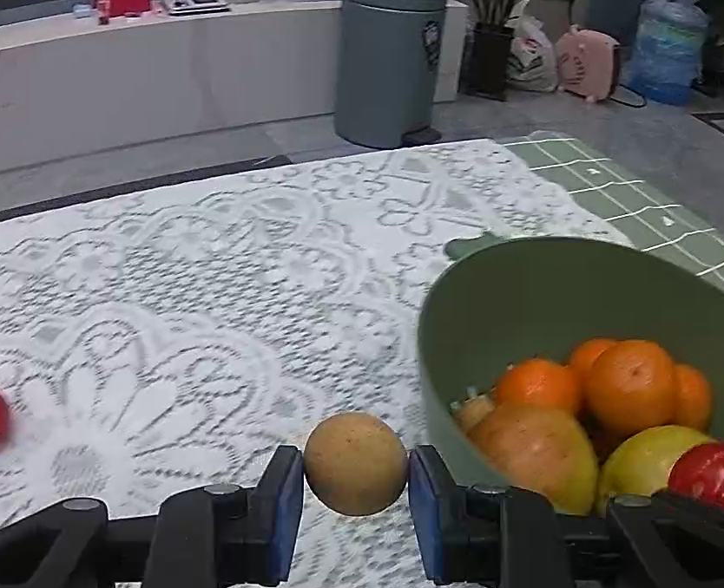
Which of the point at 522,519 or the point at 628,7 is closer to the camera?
the point at 522,519

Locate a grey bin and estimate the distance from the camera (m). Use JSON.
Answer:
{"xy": [393, 57], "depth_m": 1.456}

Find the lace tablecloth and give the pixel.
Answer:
(149, 267)

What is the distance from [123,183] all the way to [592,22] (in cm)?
189.6

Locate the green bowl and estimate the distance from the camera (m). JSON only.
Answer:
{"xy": [542, 277], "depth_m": 0.353}

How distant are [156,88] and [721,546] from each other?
1586mm

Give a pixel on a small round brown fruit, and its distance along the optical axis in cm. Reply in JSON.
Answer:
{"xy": [356, 463], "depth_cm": 14.4}

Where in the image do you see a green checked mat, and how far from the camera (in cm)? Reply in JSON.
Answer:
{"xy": [691, 233], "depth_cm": 53.8}

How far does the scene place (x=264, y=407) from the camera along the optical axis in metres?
0.342

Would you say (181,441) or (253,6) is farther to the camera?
(253,6)

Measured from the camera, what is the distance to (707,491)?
0.518 feet

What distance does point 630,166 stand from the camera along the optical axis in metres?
1.672

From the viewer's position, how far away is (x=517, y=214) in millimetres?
531

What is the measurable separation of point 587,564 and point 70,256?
435 millimetres

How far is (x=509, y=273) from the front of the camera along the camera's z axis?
0.343 metres

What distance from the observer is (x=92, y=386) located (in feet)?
1.122

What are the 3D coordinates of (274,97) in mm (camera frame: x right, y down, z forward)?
(-227, -514, 1630)

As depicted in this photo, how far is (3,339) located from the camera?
0.366 metres

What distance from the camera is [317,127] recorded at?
1666mm

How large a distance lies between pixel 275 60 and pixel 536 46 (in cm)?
90.5

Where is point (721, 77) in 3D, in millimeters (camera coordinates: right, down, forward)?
(1670, -1013, 2559)

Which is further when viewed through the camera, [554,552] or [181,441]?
[181,441]
